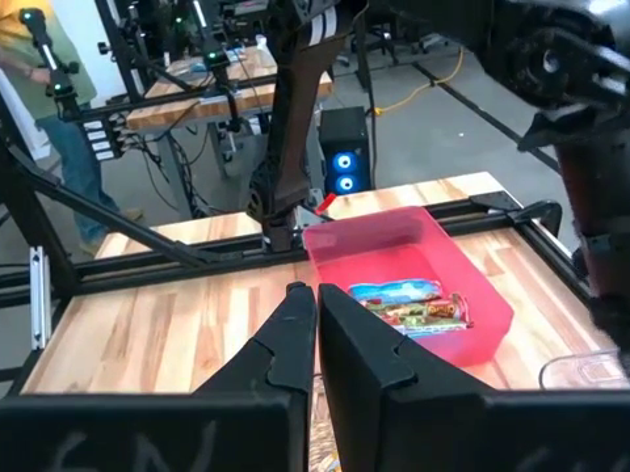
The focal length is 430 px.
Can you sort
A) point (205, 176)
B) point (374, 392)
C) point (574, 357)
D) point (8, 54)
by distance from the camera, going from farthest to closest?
point (205, 176) > point (8, 54) > point (574, 357) > point (374, 392)

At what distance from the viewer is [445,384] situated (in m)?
0.06

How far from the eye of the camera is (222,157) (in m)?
2.94

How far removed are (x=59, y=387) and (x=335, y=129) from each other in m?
1.86

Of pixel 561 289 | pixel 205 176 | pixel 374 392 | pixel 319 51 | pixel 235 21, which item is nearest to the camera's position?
pixel 374 392

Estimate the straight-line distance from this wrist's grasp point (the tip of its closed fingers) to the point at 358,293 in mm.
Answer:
467

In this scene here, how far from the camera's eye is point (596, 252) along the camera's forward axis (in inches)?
10.51

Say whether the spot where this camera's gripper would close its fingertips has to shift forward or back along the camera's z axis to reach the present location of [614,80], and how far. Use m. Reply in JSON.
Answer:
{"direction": "forward", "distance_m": 0.113}

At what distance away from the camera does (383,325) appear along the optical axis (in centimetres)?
8.3

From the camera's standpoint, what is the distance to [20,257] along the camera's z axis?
2.48m

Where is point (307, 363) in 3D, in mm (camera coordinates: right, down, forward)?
(-1, 20, 67)

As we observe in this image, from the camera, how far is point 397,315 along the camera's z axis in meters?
0.53

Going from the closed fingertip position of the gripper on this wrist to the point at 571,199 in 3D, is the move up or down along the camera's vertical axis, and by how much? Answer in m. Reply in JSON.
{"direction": "up", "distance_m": 0.040}

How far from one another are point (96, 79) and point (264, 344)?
220.2 centimetres

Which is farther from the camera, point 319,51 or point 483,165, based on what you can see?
point 483,165

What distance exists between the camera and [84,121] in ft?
5.25

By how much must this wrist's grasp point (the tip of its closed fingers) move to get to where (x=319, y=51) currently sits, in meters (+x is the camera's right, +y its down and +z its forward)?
(0.002, -0.206, 0.326)

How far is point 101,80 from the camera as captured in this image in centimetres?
189.1

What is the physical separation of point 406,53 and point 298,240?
16.004 feet

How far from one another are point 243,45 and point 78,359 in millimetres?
2146

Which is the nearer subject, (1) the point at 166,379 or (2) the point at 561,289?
(1) the point at 166,379

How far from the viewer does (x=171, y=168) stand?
169.7cm

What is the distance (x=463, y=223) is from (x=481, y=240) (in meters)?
0.04

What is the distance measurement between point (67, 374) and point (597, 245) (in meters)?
0.60

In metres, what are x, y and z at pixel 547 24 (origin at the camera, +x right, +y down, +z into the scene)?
(0.124, -0.113, 0.236)

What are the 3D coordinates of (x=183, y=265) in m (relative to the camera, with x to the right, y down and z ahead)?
(-0.216, 0.048, 0.686)
